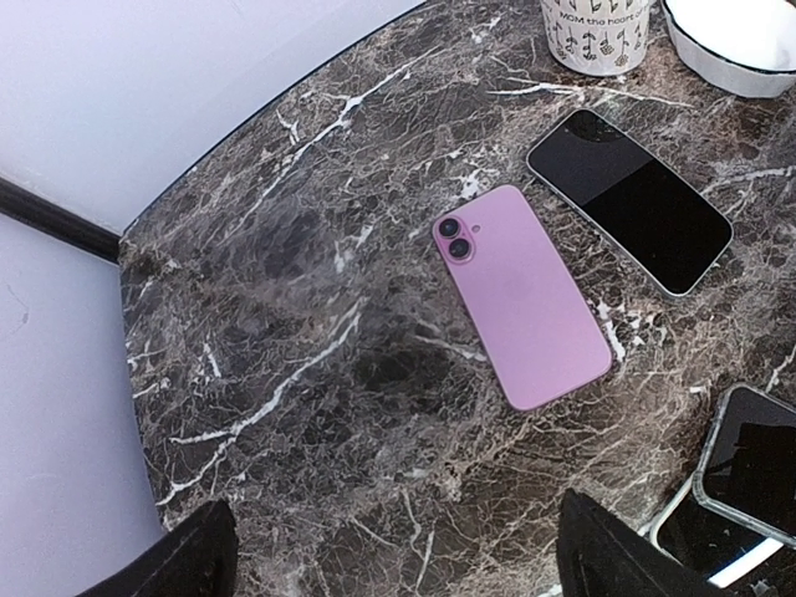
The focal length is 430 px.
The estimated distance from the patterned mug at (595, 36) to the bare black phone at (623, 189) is 0.118 metres.
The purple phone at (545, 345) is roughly 0.070 metres across.
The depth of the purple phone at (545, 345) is 0.246 metres.
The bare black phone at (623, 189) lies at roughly 0.248 metres from the camera.
